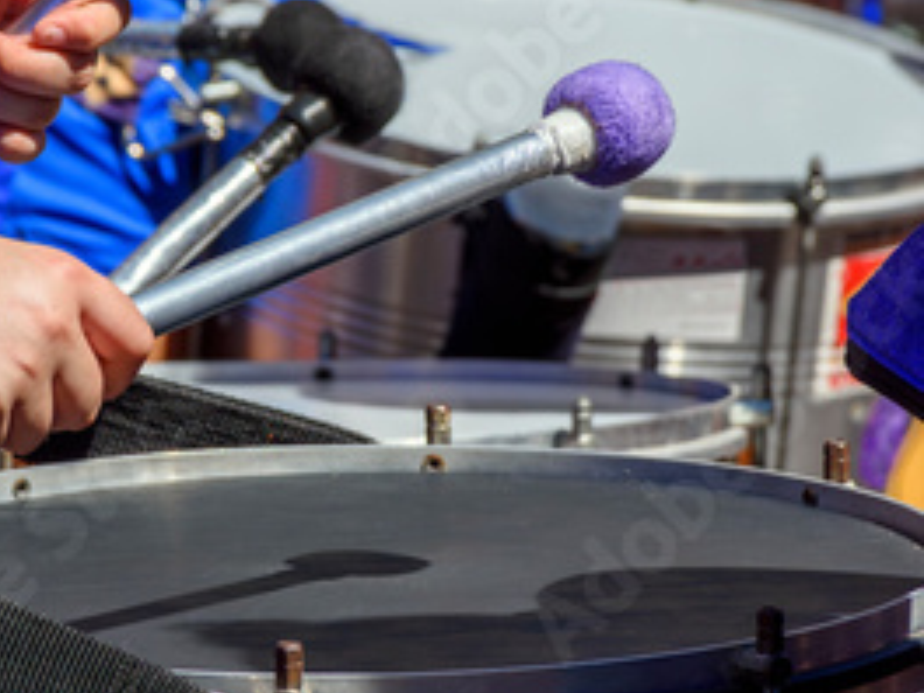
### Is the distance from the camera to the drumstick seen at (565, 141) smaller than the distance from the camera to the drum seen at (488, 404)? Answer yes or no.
Yes

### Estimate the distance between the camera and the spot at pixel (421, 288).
2.28 metres

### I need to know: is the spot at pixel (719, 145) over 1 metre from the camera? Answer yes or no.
Yes

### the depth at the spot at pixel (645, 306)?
2.30 metres

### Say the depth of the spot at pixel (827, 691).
1.53 metres

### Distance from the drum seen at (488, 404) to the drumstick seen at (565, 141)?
0.49 metres

